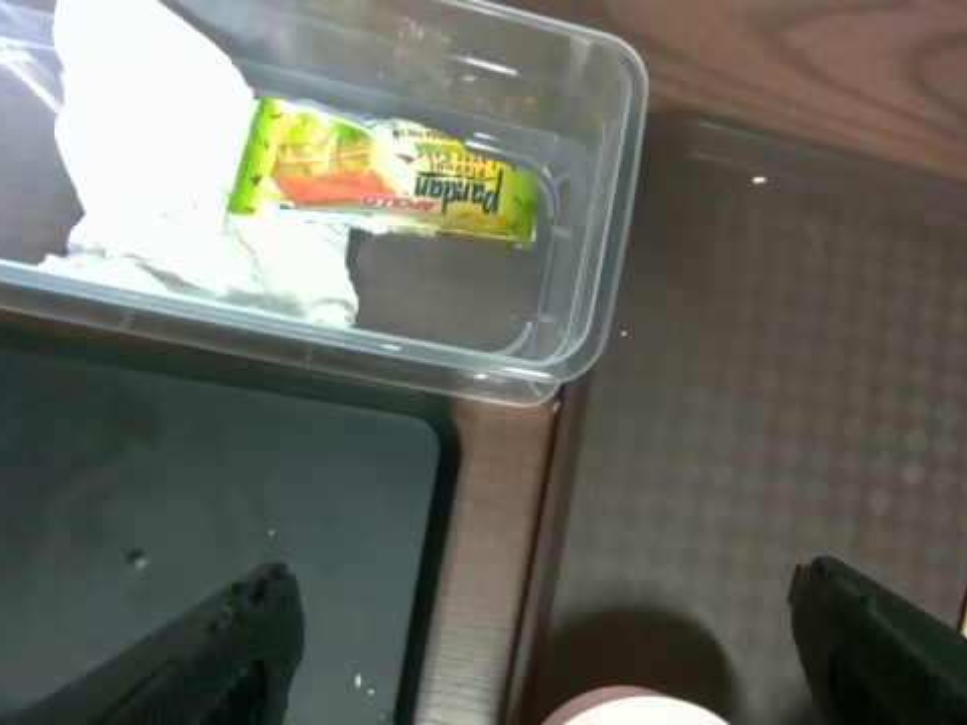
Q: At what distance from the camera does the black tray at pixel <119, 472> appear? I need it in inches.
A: 11.6 inches
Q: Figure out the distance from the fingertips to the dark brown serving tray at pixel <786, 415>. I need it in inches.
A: 10.9 inches
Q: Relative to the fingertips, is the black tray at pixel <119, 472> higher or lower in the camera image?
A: higher
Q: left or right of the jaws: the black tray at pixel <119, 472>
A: left
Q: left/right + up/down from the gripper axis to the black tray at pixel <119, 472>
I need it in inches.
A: left by 7.6 inches / down by 4.0 inches
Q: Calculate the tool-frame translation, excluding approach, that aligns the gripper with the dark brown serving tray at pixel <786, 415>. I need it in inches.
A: right by 5.0 inches / down by 4.0 inches
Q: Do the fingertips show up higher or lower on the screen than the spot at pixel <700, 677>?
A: higher
